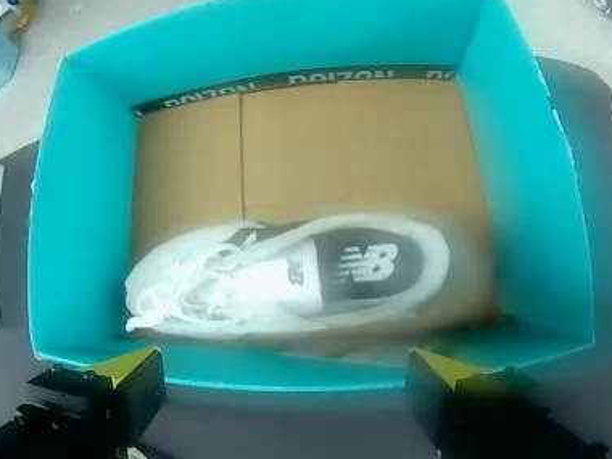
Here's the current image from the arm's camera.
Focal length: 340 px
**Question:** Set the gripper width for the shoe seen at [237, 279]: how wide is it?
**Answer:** 3.2 inches

